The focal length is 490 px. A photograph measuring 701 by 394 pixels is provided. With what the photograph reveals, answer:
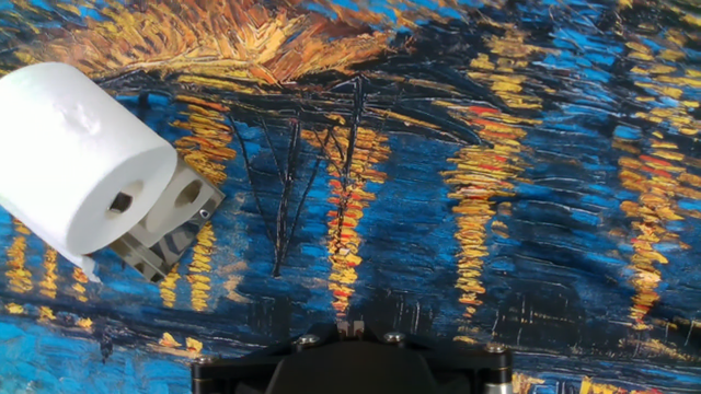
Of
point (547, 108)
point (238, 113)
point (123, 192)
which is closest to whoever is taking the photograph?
point (123, 192)

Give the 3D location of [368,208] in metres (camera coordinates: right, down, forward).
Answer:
(0.012, 0.004, 0.437)

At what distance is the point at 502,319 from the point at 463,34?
0.813 ft

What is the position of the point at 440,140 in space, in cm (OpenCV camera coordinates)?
(7.5, -5.5, 43.1)

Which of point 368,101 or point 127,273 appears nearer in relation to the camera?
point 368,101

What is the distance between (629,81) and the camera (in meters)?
0.413

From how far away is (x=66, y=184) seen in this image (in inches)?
13.64

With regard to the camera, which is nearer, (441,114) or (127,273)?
(441,114)

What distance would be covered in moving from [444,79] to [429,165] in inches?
2.99

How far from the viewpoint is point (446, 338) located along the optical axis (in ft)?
1.420

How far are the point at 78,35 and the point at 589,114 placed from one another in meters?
0.468

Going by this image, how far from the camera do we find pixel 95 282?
1.542 ft

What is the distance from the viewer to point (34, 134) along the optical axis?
1.148 feet

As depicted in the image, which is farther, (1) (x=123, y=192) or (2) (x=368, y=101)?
(2) (x=368, y=101)

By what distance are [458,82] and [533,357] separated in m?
0.245

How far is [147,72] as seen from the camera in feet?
1.511

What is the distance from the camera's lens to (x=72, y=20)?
467 mm

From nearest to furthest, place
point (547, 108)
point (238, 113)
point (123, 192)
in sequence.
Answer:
point (123, 192)
point (547, 108)
point (238, 113)

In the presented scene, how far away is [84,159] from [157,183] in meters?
0.081

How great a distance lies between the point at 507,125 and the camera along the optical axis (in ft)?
1.394

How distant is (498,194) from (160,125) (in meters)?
0.312

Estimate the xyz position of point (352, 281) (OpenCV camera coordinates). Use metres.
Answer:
(-0.003, 0.070, 0.442)

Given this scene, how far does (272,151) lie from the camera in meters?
0.449
